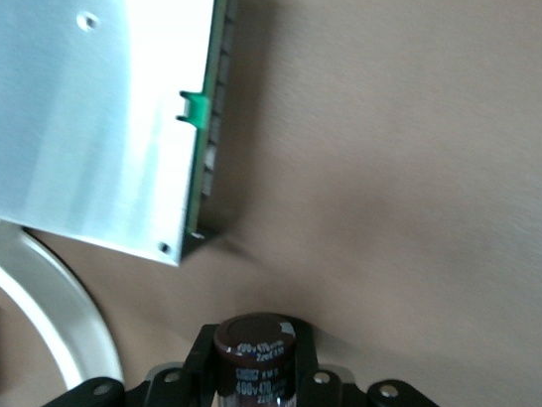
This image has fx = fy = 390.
- Check: the flat metal plate at column 79, row 103 nearer than 3 in to camera?
A: Yes
B: No
- B
- Estimate how far from the lens the capacitor at column 254, row 384 is.
A: 5 in
B: 3 in
C: 1 in
- A
- The surface at column 88, row 372 or the surface at column 368, row 33, which one's closer?
A: the surface at column 88, row 372
B: the surface at column 368, row 33
- B
- Which lies at a shorter distance from the camera: the surface at column 75, row 231 or the surface at column 270, row 318?
A: the surface at column 270, row 318
B: the surface at column 75, row 231
- B
- What distance separates the surface at column 87, row 24 from the camera?
A: 3 in
B: 4 in
- B
